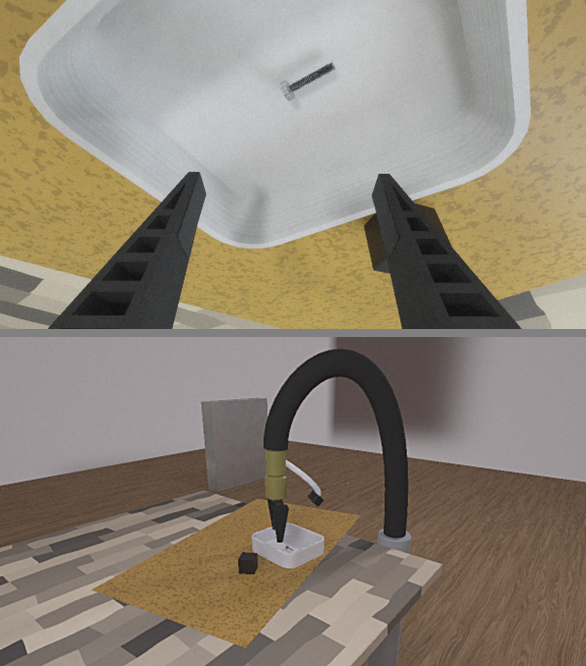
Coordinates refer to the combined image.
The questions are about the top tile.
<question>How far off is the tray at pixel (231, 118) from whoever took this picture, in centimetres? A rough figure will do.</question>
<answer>15 centimetres</answer>
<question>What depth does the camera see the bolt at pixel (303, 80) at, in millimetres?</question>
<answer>129 millimetres</answer>
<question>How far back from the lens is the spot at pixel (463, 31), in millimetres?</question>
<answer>119 millimetres</answer>
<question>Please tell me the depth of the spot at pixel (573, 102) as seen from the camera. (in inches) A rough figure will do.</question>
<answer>6 inches</answer>
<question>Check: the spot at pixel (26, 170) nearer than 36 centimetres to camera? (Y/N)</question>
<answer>Y</answer>
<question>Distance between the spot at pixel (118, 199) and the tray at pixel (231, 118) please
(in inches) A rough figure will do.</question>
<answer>5 inches</answer>
